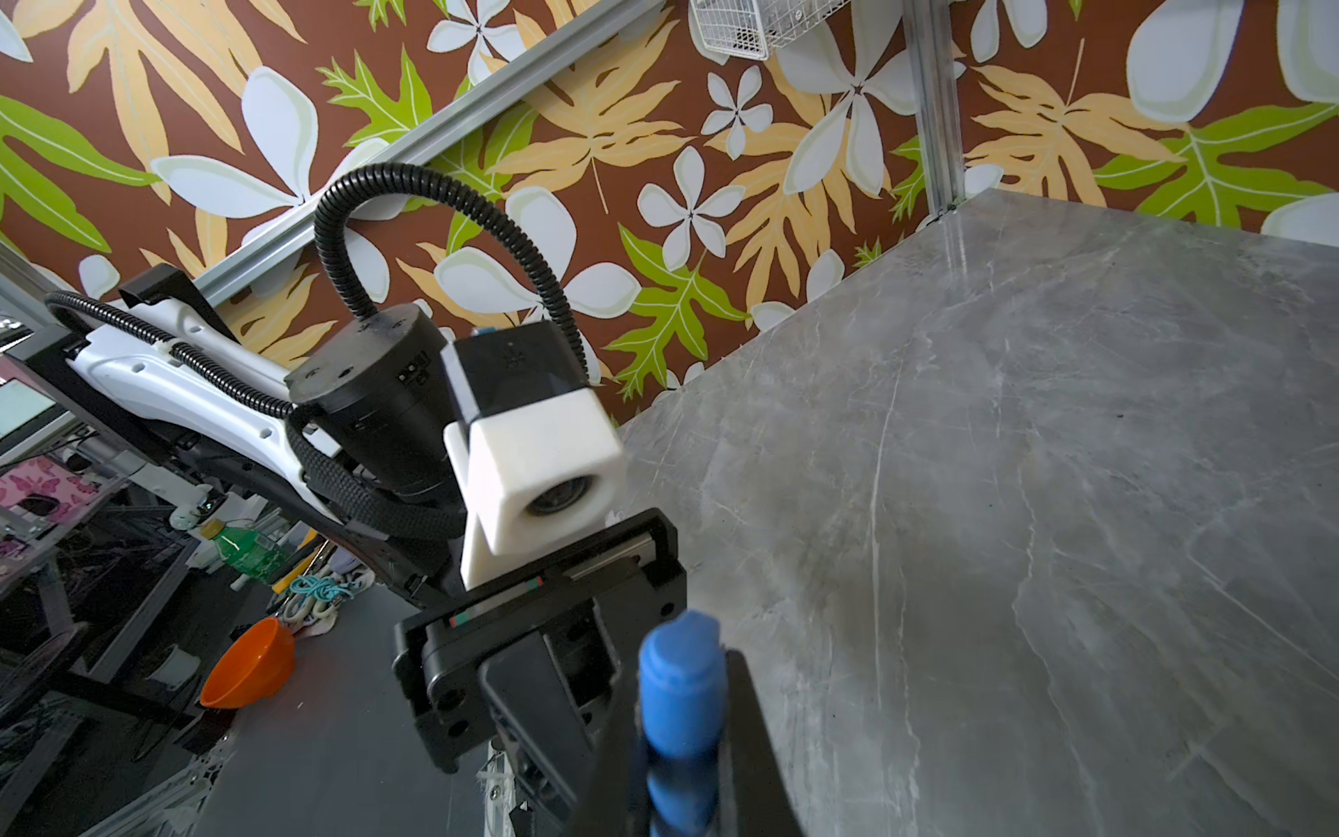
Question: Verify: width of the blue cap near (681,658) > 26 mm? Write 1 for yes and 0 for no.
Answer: 0

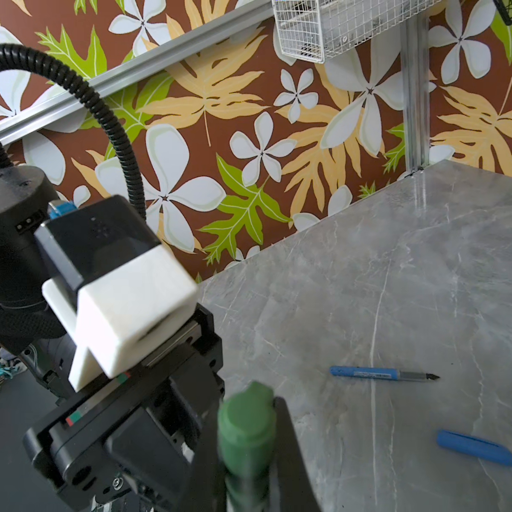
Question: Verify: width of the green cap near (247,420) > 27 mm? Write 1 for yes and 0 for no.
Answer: 0

